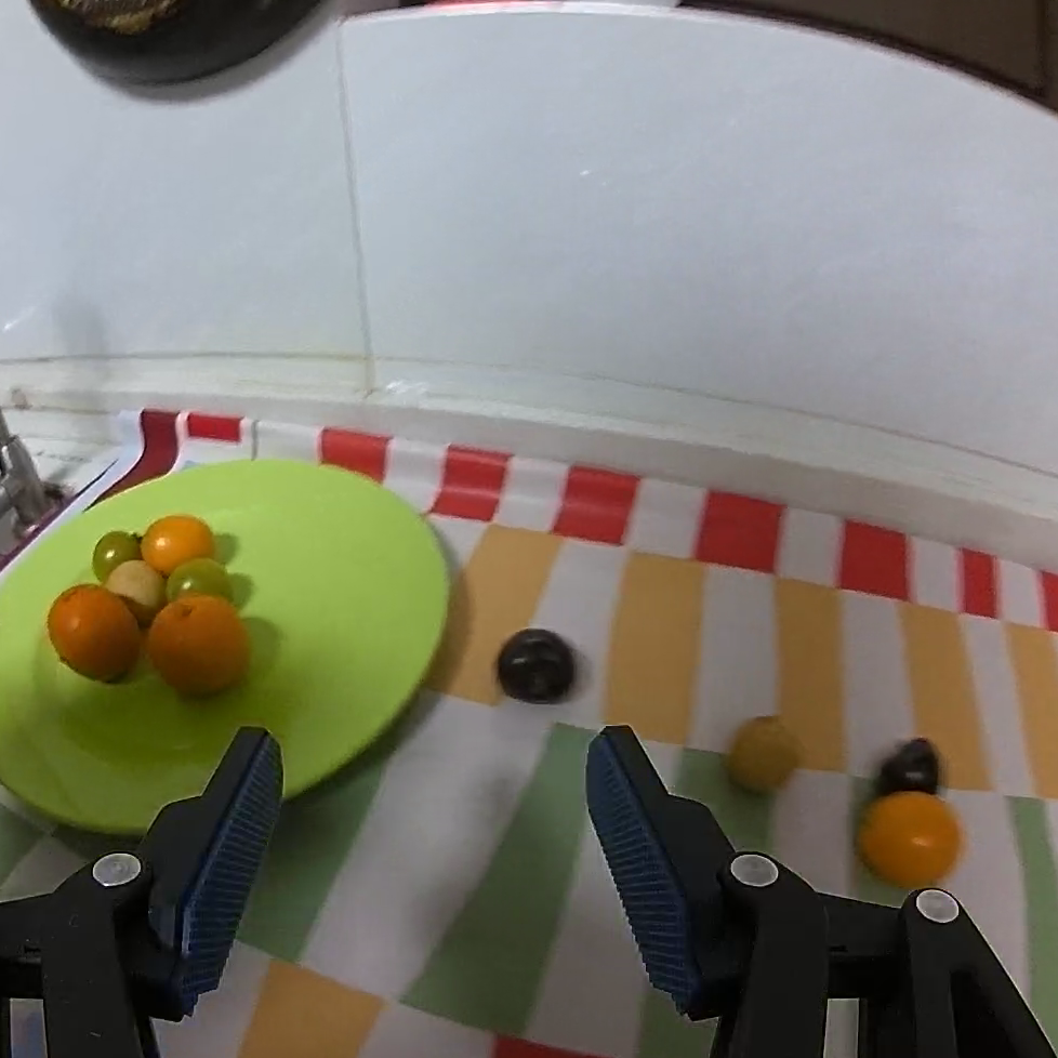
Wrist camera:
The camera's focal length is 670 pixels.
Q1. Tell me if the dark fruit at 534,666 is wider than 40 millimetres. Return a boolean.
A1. False

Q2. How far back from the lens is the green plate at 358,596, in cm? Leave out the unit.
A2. 27.5

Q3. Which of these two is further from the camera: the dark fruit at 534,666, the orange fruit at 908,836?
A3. dark fruit

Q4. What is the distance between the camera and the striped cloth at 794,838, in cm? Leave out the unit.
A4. 18.6

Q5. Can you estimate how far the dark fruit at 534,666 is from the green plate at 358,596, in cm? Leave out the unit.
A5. 8.4

